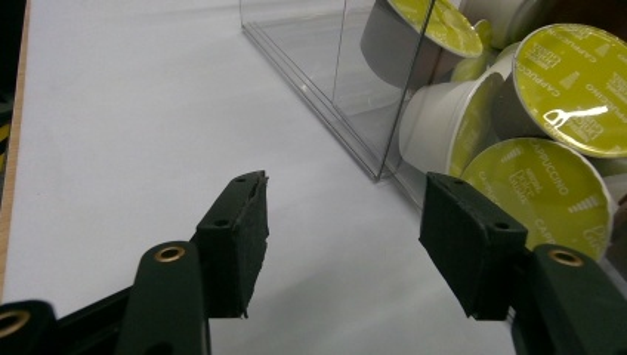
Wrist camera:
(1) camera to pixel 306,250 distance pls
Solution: 13.7 centimetres
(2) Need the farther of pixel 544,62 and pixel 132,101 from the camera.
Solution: Pixel 132,101
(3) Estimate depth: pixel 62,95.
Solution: 19.4 centimetres
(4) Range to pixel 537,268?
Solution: 6.3 centimetres
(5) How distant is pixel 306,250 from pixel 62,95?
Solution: 18.0 centimetres
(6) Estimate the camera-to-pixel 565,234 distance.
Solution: 9.9 centimetres
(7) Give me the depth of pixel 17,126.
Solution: 17.5 centimetres
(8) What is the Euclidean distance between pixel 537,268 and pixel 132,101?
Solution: 21.4 centimetres
